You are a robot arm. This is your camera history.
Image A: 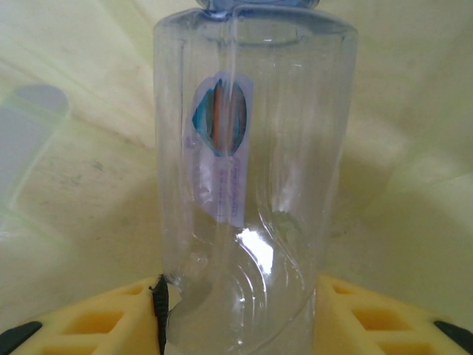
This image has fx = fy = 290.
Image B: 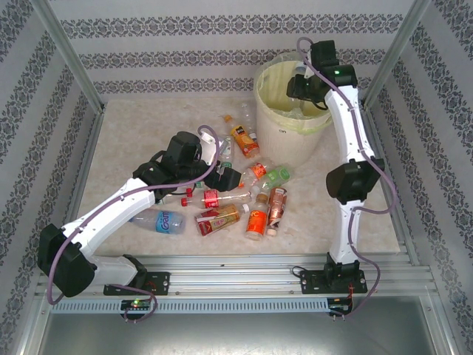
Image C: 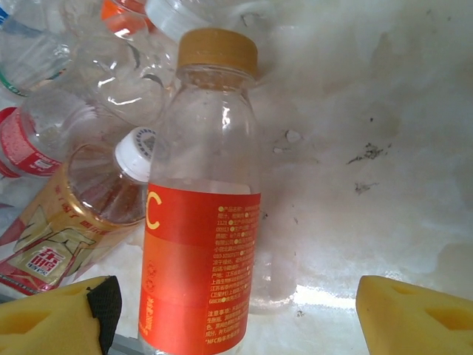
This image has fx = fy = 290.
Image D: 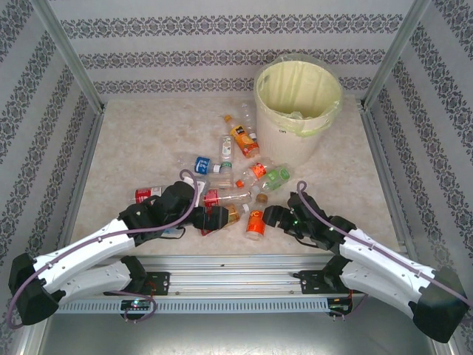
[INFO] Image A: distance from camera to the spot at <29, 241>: 0.15 m
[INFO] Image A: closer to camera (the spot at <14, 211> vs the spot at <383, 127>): the spot at <14, 211>
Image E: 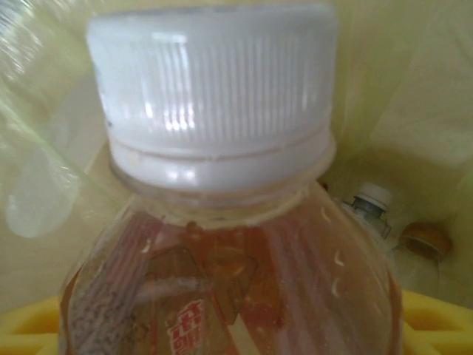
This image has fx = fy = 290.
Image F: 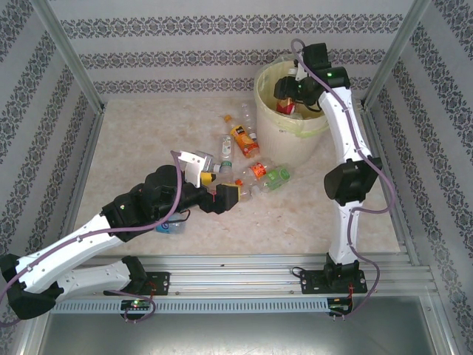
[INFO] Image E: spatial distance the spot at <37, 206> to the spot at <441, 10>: 0.18 m
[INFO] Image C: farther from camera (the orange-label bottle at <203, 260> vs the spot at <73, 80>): the spot at <73, 80>
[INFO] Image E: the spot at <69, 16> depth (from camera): 0.10 m
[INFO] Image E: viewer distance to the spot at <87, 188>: 0.13 m
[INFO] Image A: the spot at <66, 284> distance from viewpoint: 0.18 m
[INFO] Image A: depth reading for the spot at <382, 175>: 0.22 m
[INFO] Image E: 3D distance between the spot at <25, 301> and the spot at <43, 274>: 0.01 m
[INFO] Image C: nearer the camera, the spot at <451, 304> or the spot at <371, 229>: the spot at <451, 304>
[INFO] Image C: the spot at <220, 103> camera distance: 0.13 m
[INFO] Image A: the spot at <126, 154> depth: 0.18 m
